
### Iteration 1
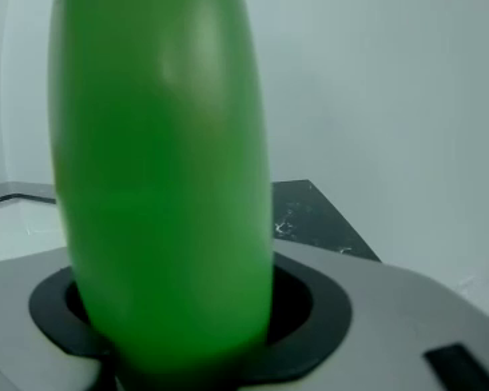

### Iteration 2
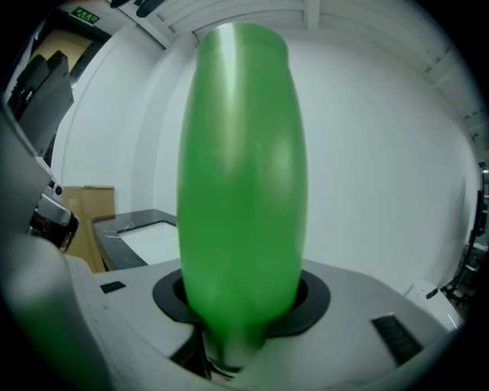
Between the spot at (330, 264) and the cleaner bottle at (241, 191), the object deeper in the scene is the spot at (330, 264).
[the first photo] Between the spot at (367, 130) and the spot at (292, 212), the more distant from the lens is the spot at (367, 130).
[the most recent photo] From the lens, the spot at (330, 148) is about 46.8 cm away.
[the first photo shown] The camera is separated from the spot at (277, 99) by 35.9 cm.
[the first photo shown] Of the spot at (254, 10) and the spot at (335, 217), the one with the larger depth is the spot at (254, 10).
